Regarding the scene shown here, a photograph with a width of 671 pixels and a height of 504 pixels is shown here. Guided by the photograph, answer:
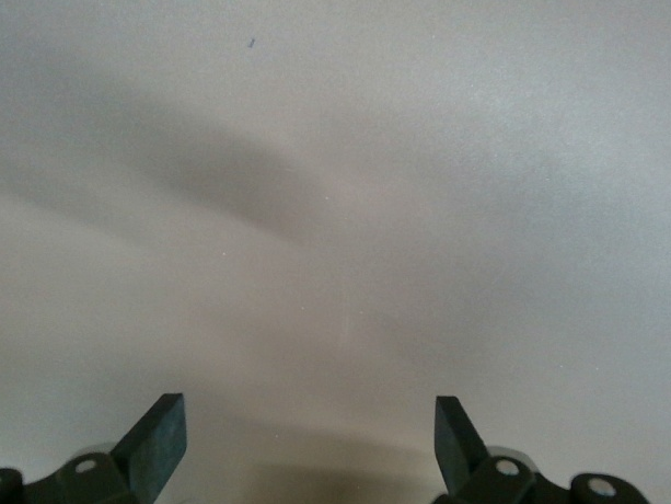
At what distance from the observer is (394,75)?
22.7 cm

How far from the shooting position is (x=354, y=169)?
0.816ft

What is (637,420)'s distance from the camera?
0.348m

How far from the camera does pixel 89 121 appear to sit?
0.763 ft

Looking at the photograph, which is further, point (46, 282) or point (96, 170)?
point (46, 282)

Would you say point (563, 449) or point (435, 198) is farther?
point (563, 449)

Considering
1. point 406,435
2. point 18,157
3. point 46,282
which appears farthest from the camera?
point 406,435

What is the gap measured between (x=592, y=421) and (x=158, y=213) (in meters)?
0.372

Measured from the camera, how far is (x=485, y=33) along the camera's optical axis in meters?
0.219

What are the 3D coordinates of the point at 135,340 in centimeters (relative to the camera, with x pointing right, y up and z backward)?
(-14.2, -6.2, -29.8)

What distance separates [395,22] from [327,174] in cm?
8.6

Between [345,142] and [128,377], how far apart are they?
23.3 centimetres

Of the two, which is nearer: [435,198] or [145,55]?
[145,55]

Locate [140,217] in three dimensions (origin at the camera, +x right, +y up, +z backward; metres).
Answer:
(-0.119, 0.021, -0.258)

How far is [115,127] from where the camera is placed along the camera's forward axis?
23.5 cm

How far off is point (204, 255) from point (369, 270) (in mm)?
107

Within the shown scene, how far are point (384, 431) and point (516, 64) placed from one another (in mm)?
280

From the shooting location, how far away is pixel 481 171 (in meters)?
0.251

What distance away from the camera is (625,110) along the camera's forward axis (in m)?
0.238

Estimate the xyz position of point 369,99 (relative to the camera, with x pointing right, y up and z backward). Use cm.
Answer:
(1.8, 8.3, -23.2)

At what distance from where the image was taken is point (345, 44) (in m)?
0.220

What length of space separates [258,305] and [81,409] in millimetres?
173

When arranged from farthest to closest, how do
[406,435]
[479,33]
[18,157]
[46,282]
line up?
[406,435] > [46,282] > [18,157] > [479,33]
